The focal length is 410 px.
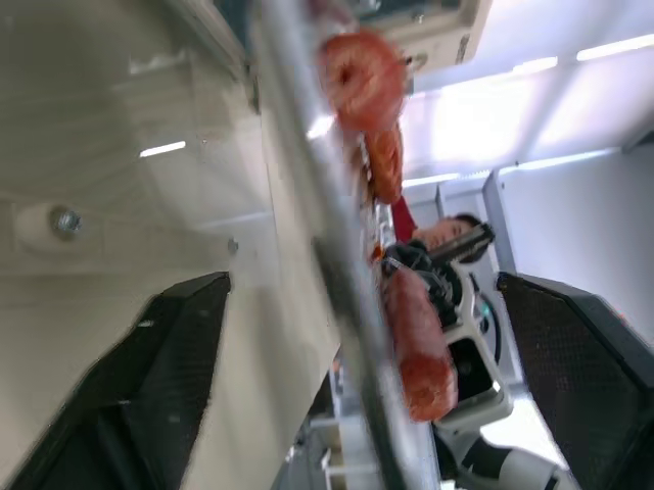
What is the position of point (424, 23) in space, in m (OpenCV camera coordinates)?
(0.065, -0.149, 0.265)

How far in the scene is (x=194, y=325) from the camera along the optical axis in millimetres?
77

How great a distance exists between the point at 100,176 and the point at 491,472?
398 mm

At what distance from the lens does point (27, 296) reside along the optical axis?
4.86 inches

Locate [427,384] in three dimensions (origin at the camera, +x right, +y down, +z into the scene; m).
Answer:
(0.025, 0.034, 0.100)

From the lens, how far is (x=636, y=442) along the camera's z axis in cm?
5.9

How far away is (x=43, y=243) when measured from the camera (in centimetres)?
13.1

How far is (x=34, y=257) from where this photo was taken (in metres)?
0.127

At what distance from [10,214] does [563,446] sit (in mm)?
156

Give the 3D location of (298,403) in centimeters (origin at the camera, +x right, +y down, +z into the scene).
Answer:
(-2.7, 14.9, 38.2)

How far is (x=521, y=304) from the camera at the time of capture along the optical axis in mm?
91

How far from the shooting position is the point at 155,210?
20.0 centimetres

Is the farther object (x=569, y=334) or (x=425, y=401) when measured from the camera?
(x=425, y=401)

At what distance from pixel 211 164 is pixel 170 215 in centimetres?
7.1

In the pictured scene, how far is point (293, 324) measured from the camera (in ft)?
1.338

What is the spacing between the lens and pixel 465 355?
23.4 cm

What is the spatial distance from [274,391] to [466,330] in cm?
16.6

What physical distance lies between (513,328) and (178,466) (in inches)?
3.03

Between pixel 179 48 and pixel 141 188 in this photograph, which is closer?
pixel 141 188

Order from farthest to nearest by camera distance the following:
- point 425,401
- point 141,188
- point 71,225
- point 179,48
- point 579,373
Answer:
point 179,48 > point 141,188 > point 71,225 > point 425,401 > point 579,373

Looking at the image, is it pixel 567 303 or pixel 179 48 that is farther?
pixel 179 48

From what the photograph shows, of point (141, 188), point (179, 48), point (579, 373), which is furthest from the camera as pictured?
point (179, 48)
